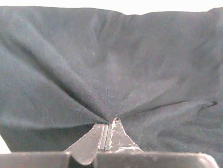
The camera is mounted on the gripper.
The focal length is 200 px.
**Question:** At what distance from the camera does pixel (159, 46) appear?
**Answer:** 13.6 in.

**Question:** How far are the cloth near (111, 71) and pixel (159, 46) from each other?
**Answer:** 3.9 in.

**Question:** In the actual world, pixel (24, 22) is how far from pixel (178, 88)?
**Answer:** 10.3 in.

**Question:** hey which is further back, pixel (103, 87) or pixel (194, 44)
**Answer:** Pixel (194, 44).

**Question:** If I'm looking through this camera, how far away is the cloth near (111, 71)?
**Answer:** 12.4 in.

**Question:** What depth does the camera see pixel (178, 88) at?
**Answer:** 13.2 in.

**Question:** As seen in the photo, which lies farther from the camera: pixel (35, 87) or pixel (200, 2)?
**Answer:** Pixel (200, 2).

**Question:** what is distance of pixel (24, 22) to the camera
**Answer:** 11.3 in.

